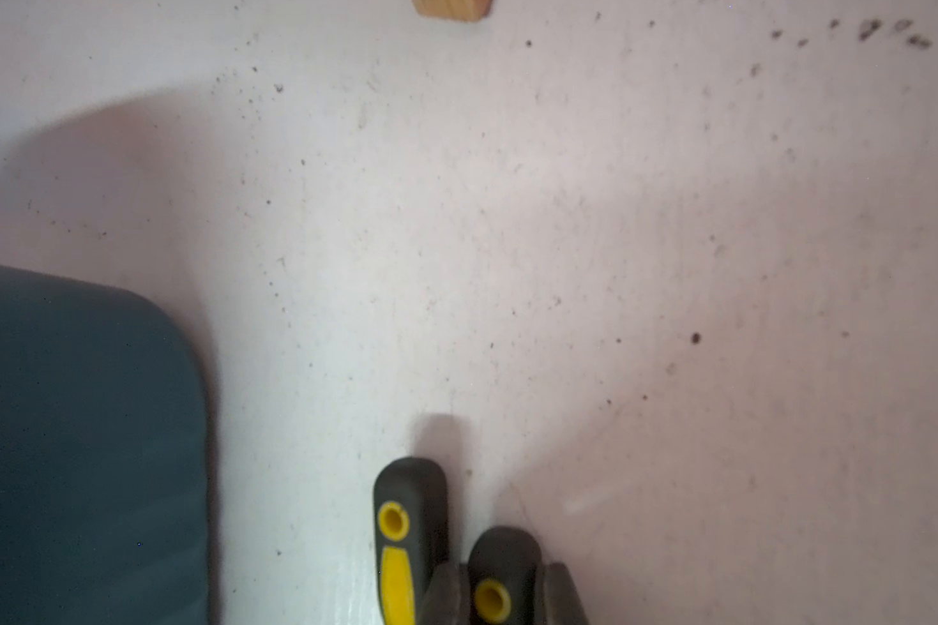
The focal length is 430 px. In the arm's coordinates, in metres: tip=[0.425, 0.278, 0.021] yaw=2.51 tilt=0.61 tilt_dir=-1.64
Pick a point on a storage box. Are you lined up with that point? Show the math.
Storage box: at (51, 494)
Going straight down, the gripper lands at: (520, 590)
Gap right in the image ≈ -0.097 m
Gap up in the image ≈ 0.019 m
Image right, in the arm's axes = (cos(yaw), sin(yaw)) = (cos(2.51), sin(2.51)) = (-0.807, 0.590)
Image up, in the arm's axes = (-sin(yaw), cos(yaw)) = (-0.590, -0.807)
Move = gap right · image right + gap up · image up = -0.097 · (-0.807, 0.590) + 0.019 · (-0.590, -0.807) = (0.067, -0.073) m
Goal = tip + move = (0.425, 0.278) + (0.067, -0.073) = (0.492, 0.205) m
Length of the move = √(0.067² + (-0.073)²) = 0.099 m
Lined up (within 0.02 m)? 0.099 ≥ 0.02, so no
